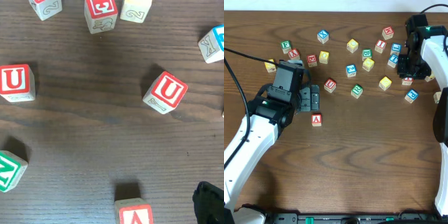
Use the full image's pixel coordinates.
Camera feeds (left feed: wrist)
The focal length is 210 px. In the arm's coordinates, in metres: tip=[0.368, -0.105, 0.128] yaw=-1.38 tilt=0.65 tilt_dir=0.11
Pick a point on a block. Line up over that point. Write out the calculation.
Block: at (135, 219)
Spot straight below the gripper: (80, 175)
Error right in the image ≈ 0.051 m
Error up in the image ≈ -0.037 m
Image right, in the arm's axes = (cos(yaw), sin(yaw)) = (cos(-1.38), sin(-1.38)) = (0.190, -0.982)
Image up, in the arm's axes = (-sin(yaw), cos(yaw)) = (0.982, 0.190)
Move = error right × image right + error up × image up = 0.051 × (0.190, -0.982) + (-0.037) × (0.982, 0.190) = (-0.027, -0.057) m
Target = tip + move = (0.368, -0.105) + (-0.027, -0.057) = (0.341, -0.162) m
Distance to move = √((-0.027)² + (-0.057)²) = 0.063 m
Already lined up (within 0.02 m)? 0.063 ≥ 0.02, so no
